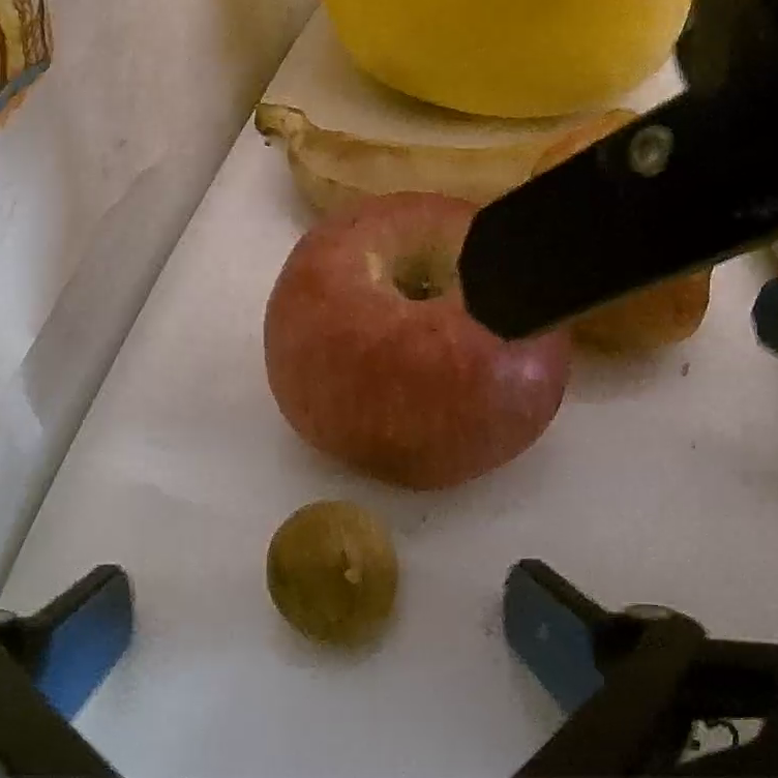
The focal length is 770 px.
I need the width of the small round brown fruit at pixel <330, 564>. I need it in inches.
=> 1.0 in, roughly.
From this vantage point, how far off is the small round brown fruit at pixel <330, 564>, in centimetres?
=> I'd estimate 14.7 cm.
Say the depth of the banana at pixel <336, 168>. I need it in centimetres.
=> The banana at pixel <336, 168> sits about 24.8 cm away.
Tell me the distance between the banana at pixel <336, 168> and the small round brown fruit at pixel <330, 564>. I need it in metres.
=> About 0.148 m apart.
